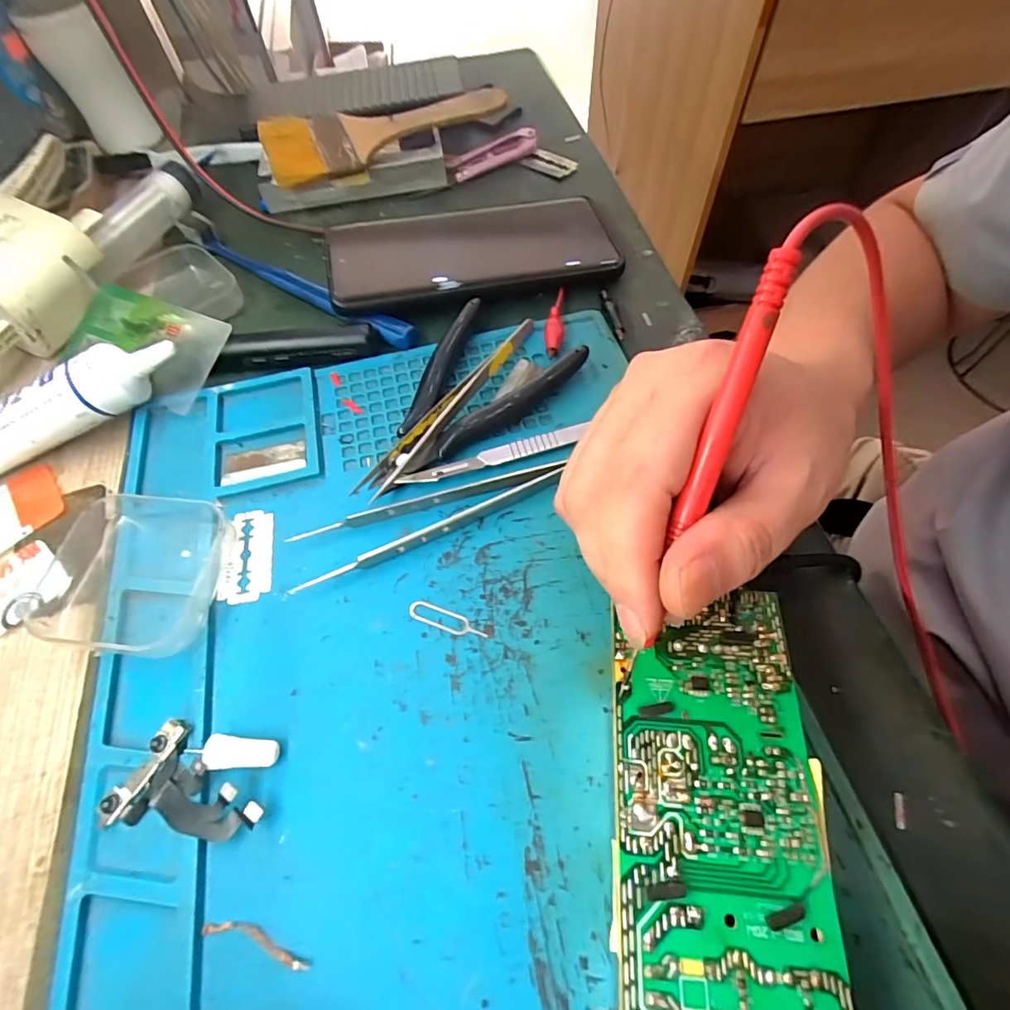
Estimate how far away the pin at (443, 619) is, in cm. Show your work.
Edges: (409, 607), (488, 637)
Physical size across the line of sight ≈ 3.4 cm
Apparent size = sqrt((488 - 409)^2 + (637 - 607)^2) = 85 px
Focal length ≈ 510 px
Distance from the camera = focal length * physical size / apparent size = 510 * 3.4 / 85 = 20.4 cm
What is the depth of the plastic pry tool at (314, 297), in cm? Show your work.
Edges: (208, 238), (415, 343)
Physical size across the line of sight ≈ 13.6 cm
Apparent size = sqrt((415 - 208)^2 + (343 - 238)^2) = 232 px
Distance from the camera = focal length * physical size / apparent size = 510 * 13.6 / 232 = 29.9 cm
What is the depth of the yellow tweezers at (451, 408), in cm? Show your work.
Edges: (352, 493), (528, 319)
Physical size across the line of sight ≈ 12.1 cm
Apparent size = sqrt((528 - 352)^2 + (493 - 319)^2) = 247 px
Distance from the camera = focal length * physical size / apparent size = 510 * 12.1 / 247 = 25.0 cm
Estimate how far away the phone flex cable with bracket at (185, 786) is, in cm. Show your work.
Edges: (98, 808), (265, 808)
Physical size across the line of sight ≈ 5.7 cm
Apparent size = 265 - 98 = 167 px
Distance from the camera = focal length * physical size / apparent size = 510 * 5.7 / 167 = 17.4 cm
